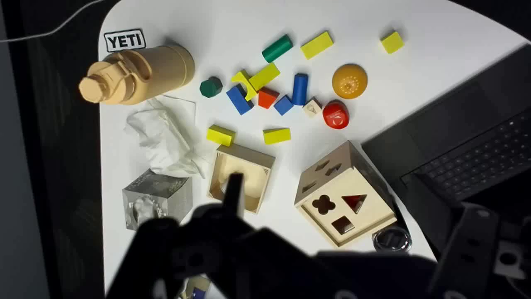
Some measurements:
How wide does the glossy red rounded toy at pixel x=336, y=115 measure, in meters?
0.050 meters
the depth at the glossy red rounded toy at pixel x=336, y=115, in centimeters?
62.5 centimeters
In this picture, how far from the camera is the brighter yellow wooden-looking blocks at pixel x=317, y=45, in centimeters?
59.9 centimeters
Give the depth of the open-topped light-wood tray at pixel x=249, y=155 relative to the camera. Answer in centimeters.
70.7 centimeters
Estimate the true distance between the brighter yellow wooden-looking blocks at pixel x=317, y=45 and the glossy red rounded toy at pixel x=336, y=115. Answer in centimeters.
14.4 centimeters
